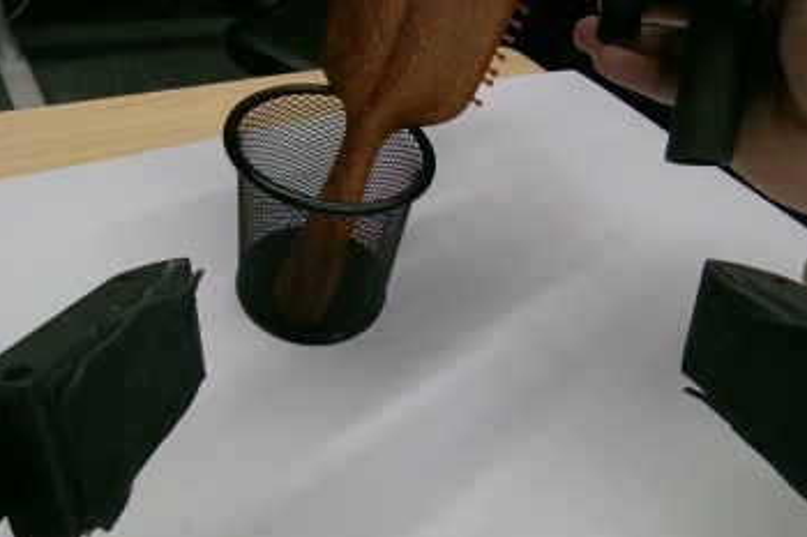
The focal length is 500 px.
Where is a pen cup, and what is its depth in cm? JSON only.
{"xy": [287, 123], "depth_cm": 23.8}
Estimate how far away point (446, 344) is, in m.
0.280
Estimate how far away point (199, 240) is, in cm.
28.7
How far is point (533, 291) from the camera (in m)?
0.325
